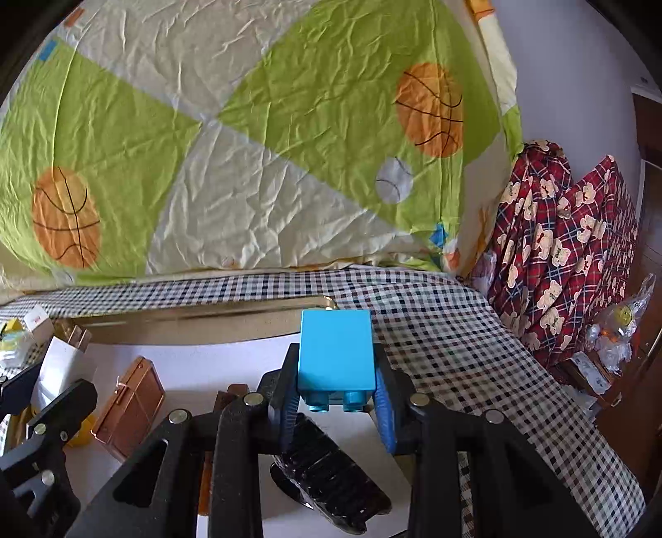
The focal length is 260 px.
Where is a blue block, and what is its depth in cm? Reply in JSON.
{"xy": [336, 357], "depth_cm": 10.2}
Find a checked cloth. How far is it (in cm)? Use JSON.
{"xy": [437, 331], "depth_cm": 27.3}
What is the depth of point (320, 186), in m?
0.308
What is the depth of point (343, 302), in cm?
30.3
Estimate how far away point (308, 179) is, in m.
0.299
